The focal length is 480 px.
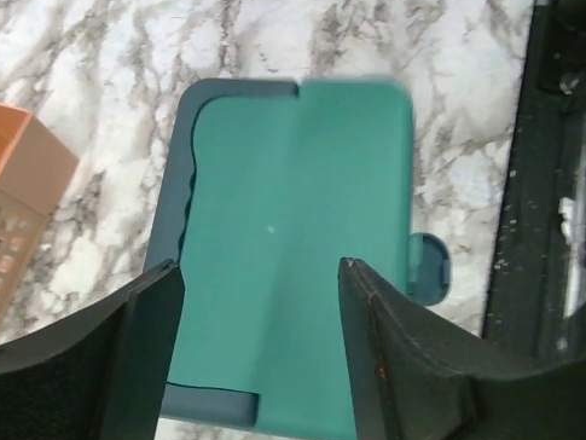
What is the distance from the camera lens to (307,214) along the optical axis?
274mm

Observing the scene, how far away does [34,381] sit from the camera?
2.40 inches

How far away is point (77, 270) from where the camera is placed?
433 mm

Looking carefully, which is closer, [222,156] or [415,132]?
[222,156]

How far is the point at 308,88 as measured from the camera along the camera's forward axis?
30.0cm

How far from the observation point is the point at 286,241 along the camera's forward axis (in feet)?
0.887

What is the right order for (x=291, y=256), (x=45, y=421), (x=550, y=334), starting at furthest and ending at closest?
(x=550, y=334), (x=291, y=256), (x=45, y=421)

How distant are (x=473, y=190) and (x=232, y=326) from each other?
28.5cm

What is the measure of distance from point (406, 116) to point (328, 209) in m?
0.077

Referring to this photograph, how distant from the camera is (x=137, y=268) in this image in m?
0.431

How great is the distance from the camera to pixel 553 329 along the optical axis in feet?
1.307

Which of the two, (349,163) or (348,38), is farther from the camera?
(348,38)

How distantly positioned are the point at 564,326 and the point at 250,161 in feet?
0.988

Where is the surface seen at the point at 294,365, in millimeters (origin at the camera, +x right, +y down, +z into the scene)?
(0, 76, 249)

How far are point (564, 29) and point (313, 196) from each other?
38.4cm

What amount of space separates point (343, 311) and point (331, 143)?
163mm

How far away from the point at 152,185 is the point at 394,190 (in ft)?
0.880

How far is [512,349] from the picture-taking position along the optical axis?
15.56 inches

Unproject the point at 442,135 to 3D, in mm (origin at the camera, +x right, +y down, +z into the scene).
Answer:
(145, -82, 461)

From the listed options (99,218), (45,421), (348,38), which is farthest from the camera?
(348,38)

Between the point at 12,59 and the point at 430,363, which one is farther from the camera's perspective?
the point at 12,59

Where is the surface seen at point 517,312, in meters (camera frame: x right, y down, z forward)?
(0.190, 0.078, 0.405)

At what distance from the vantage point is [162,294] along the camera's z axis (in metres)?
0.125
